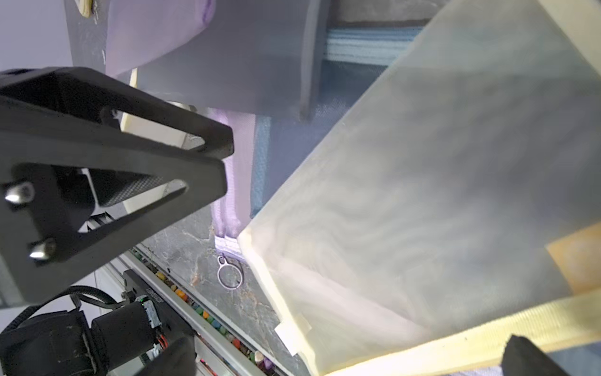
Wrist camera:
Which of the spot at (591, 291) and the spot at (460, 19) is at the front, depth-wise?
Should be the spot at (591, 291).

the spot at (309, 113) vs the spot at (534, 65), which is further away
The spot at (309, 113) is deeper.

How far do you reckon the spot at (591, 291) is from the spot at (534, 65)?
About 77 mm.

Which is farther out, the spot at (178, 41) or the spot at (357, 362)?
The more distant is the spot at (178, 41).

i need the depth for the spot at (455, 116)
Depth: 129 mm.

